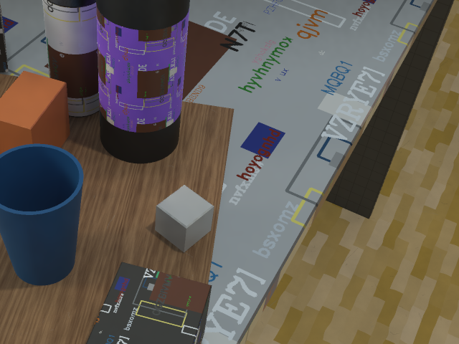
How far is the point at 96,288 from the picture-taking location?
56.8 cm

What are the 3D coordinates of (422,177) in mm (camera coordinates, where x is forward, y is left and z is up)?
(1674, -451, -13)

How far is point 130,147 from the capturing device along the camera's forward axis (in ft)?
2.15

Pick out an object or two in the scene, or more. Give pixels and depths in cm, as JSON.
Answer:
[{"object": "cube", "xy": [183, 218], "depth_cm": 58.4}]

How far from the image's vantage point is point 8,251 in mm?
540

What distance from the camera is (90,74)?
66.6cm

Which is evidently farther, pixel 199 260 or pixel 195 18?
pixel 195 18

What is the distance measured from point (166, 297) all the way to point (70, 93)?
0.27 meters

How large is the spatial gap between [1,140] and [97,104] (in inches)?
4.51

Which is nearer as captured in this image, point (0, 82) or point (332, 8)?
point (0, 82)

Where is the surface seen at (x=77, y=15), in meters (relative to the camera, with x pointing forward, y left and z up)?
(0.615, 0.130, 0.135)

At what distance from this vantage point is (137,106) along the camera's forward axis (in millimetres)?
618

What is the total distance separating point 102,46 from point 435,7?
765 millimetres

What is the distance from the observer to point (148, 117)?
62.8 centimetres

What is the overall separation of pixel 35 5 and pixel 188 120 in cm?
25.7

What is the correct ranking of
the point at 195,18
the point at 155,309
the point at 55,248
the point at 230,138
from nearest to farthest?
the point at 155,309, the point at 55,248, the point at 230,138, the point at 195,18

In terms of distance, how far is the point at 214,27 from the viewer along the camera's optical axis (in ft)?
2.75

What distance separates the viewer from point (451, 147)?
1.76m
